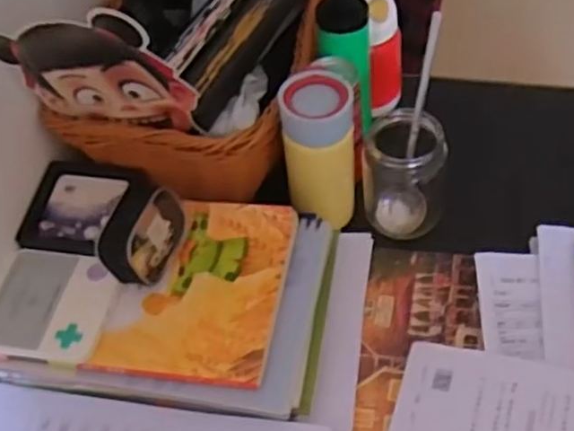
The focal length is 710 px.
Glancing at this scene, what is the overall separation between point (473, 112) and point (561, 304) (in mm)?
319

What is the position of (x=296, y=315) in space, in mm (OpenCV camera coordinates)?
(8, 83, 584)

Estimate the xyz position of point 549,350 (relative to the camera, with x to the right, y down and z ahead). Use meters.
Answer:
(0.220, 0.113, 0.575)

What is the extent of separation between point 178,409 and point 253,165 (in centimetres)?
21.8

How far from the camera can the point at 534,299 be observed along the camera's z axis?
61.2cm

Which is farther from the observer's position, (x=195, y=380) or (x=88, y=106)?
(x=88, y=106)

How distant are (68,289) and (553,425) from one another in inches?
16.12

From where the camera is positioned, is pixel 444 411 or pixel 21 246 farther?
pixel 21 246

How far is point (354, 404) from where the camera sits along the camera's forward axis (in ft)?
1.911

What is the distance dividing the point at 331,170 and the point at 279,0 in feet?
0.568

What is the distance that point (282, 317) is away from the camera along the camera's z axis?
580mm

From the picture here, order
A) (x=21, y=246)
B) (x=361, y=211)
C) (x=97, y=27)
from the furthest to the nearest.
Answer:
1. (x=361, y=211)
2. (x=21, y=246)
3. (x=97, y=27)

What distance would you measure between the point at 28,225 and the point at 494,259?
0.417 m

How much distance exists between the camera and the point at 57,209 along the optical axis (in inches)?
25.68

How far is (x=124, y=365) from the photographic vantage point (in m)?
0.561

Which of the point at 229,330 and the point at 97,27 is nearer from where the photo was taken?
the point at 97,27

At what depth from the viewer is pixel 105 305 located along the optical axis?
0.595 meters

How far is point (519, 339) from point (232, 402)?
0.248m

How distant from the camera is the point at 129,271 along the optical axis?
588 millimetres

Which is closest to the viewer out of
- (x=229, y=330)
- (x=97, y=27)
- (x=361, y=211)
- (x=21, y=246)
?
(x=97, y=27)

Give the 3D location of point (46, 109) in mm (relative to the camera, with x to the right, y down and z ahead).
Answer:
(-209, -90, 644)

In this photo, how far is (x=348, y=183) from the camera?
2.173ft

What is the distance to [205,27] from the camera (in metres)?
0.669
